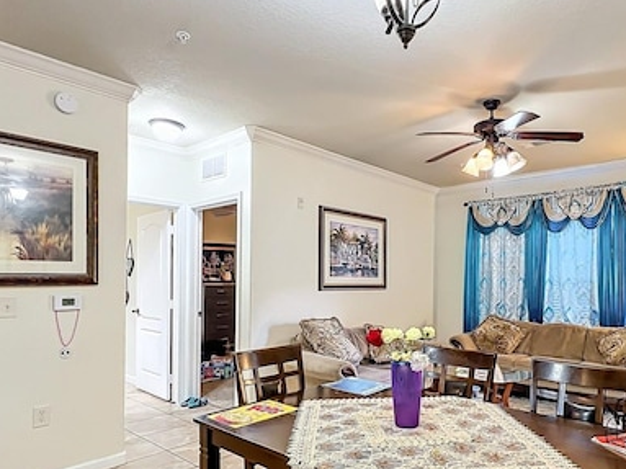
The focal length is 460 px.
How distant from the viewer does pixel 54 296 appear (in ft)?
10.1

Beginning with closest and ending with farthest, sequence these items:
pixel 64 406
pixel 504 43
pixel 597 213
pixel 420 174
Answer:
pixel 504 43, pixel 64 406, pixel 597 213, pixel 420 174

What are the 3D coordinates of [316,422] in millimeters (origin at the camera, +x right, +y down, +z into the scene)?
(19, 707, 1659)

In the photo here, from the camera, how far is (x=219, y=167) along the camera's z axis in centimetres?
460

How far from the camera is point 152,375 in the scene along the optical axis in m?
5.07

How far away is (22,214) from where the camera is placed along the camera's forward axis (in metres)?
3.01

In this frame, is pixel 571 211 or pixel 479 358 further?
pixel 571 211

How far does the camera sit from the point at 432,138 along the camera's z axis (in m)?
4.32

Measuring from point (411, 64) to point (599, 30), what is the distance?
40.8 inches

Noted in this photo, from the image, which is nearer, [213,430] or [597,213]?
[213,430]

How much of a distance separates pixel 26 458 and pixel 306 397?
1.94 meters

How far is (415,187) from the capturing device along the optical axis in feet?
19.8

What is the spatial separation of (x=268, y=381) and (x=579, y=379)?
1447 mm

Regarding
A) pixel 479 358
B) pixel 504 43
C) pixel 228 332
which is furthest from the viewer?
pixel 228 332

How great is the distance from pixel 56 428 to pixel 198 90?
7.94 ft

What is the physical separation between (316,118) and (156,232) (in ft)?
7.43

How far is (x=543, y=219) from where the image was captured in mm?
5172

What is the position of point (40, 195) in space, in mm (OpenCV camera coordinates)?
(-1617, -211, 3079)

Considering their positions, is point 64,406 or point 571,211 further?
point 571,211

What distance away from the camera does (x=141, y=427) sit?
4013 mm

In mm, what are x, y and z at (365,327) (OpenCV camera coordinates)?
(599, 1038, 4913)

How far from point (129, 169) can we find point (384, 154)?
2459 mm

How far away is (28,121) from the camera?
3.09m
